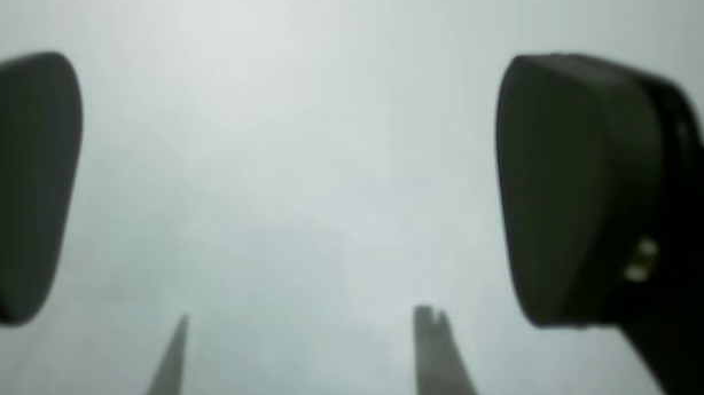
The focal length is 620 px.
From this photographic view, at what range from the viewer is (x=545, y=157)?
3.24 inches

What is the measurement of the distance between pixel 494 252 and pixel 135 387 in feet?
0.466

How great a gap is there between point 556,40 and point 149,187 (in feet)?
0.577

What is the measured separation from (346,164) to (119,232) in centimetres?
9.8

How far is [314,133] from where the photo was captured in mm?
252

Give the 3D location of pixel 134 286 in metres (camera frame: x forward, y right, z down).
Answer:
(0.245, -0.087, 0.035)

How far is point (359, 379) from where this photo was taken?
0.731 feet

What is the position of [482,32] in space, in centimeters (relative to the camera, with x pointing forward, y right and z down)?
(25.5, 5.3, -6.8)

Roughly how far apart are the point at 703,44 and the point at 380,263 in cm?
14.8

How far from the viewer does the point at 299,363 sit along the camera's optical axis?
227mm

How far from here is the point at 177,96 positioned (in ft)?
0.876

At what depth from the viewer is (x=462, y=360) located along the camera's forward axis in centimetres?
22.0

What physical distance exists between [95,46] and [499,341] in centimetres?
21.7

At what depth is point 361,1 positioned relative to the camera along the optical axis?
0.268 meters

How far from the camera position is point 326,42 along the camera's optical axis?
264mm

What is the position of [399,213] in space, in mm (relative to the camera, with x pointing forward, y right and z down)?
(238, 18, 6)

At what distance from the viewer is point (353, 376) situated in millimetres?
224

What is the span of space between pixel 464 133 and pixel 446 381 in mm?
92
